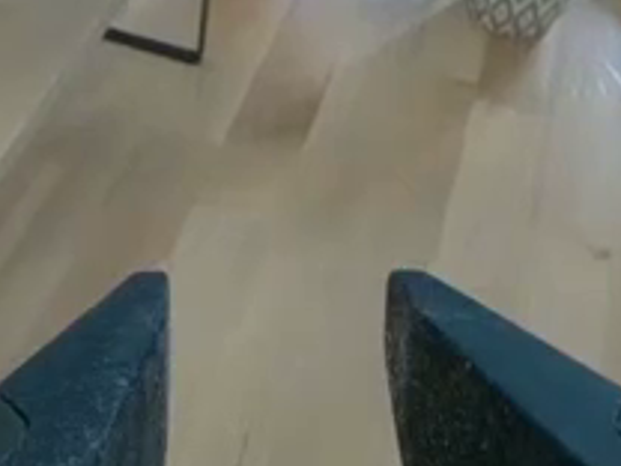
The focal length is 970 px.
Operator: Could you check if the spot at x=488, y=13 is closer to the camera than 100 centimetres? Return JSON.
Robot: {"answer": true}
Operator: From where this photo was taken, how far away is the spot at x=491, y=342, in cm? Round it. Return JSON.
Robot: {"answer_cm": 9}
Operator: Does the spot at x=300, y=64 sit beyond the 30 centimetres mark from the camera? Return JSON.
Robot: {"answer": true}
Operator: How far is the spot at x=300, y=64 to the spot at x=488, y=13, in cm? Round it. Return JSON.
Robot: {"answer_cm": 15}
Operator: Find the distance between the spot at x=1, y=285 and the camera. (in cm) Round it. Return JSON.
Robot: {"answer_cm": 51}
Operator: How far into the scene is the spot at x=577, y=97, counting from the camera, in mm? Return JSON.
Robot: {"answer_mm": 678}
